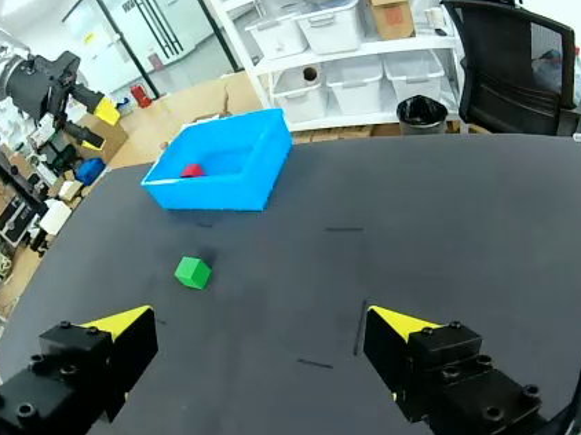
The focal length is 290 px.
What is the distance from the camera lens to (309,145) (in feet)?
1.587

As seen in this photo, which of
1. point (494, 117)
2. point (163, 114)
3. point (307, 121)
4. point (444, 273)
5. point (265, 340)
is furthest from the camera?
point (163, 114)

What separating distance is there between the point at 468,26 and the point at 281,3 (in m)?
1.274

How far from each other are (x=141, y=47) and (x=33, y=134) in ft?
6.463

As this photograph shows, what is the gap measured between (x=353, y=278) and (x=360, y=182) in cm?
14.6

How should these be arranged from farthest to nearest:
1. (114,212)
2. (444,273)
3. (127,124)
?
(127,124) > (114,212) > (444,273)

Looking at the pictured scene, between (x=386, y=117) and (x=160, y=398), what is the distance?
1535 millimetres

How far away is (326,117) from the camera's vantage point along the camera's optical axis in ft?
5.178

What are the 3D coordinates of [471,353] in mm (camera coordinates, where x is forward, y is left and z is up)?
(68, -55, -41)

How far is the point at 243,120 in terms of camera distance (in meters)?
0.490

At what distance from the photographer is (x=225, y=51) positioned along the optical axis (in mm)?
3094

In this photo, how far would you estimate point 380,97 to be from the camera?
1.388 meters

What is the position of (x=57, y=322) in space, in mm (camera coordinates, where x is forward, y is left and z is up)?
(400, 444, -209)

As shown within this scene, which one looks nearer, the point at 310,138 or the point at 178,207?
the point at 178,207

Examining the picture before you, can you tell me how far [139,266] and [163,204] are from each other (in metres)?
0.126

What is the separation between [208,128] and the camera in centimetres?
52.6

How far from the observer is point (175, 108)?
307.3 cm

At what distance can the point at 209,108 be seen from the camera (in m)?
2.650

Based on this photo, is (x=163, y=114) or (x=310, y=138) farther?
(x=163, y=114)

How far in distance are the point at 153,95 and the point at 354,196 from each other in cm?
437.6

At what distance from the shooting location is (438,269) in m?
0.270

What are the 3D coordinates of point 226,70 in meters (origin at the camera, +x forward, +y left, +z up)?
(3.323, 0.797, 1.874)
